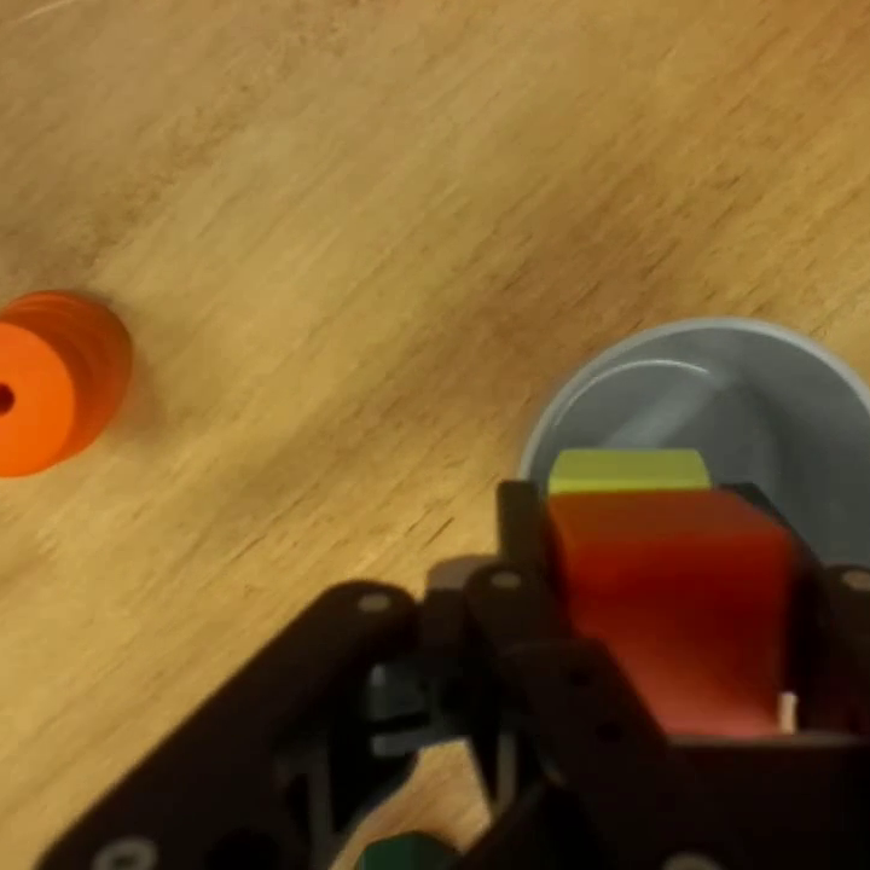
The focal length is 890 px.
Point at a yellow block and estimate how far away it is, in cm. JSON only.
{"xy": [631, 469], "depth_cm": 16.3}
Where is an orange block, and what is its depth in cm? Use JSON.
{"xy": [674, 592], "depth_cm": 12.9}
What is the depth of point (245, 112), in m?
0.23
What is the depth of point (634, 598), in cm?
12.9
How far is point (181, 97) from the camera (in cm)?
23.1
